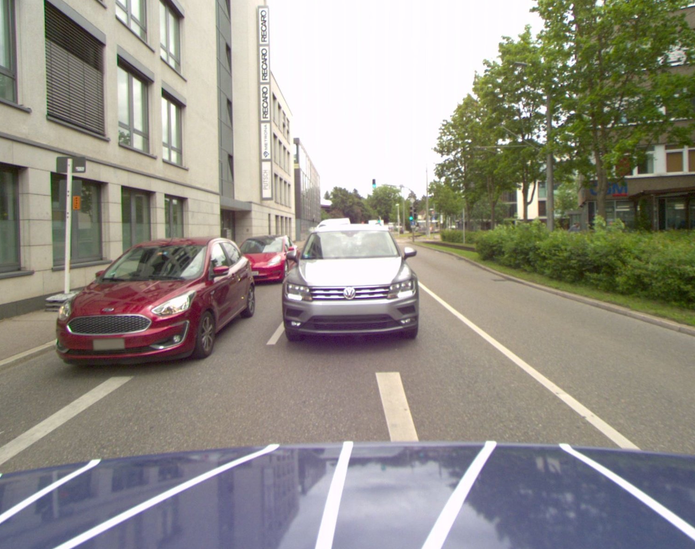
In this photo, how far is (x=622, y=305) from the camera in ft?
27.1

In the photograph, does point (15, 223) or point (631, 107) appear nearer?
point (15, 223)

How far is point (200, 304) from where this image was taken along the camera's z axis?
5.32m

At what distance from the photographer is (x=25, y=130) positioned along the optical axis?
7823 millimetres

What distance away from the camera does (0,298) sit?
7481 mm

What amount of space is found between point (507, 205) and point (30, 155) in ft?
201

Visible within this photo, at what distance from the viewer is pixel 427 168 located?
5977cm

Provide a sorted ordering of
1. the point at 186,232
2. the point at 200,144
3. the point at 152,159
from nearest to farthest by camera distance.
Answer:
the point at 152,159 < the point at 186,232 < the point at 200,144

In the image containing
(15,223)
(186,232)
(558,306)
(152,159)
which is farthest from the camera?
(186,232)

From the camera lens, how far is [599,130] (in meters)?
21.3

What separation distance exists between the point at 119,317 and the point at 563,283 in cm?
1033

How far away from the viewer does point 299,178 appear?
5370 cm

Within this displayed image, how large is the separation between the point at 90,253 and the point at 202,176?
25.3 ft

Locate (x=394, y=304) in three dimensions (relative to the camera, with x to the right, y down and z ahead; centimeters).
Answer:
(61, 37, 548)

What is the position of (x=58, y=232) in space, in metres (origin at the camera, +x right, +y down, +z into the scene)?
(-6.26, -0.94, 9.12)

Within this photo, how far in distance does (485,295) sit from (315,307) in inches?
263

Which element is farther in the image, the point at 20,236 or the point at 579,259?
the point at 579,259

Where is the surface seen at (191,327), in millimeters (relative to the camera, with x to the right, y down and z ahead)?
(-1823, 594, 5033)

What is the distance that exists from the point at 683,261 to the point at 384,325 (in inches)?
228

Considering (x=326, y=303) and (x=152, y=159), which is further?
(x=152, y=159)

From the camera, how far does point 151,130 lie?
13000mm

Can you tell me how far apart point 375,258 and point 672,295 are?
16.4 ft

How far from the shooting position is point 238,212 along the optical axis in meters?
26.6
